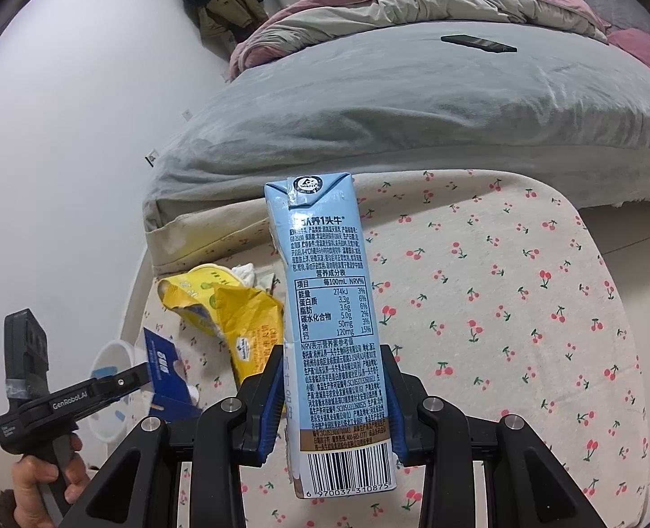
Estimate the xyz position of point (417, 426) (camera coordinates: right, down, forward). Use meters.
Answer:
(0.026, 0.046, 0.066)

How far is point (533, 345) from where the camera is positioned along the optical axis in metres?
0.17

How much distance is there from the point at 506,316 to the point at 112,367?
0.62 metres

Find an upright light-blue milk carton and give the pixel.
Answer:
[326,304]

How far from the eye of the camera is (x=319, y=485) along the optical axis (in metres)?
0.07

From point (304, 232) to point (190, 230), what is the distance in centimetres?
26.0

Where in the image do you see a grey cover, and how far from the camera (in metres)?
(375,101), 0.267 metres

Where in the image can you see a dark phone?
(479, 43)

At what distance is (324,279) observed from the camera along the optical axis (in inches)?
3.86

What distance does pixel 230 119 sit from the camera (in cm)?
31.5

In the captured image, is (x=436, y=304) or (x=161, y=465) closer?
(x=161, y=465)

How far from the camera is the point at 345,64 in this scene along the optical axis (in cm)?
39.6

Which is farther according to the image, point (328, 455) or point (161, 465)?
point (328, 455)

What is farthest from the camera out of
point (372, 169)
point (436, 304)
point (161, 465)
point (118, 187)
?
point (118, 187)

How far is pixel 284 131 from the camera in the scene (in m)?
0.28

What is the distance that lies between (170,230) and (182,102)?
5.451ft

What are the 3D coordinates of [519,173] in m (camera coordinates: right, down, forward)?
(0.237, -0.116, 0.265)

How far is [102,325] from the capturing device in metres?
0.68

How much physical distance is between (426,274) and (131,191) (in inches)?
47.65

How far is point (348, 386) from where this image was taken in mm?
86
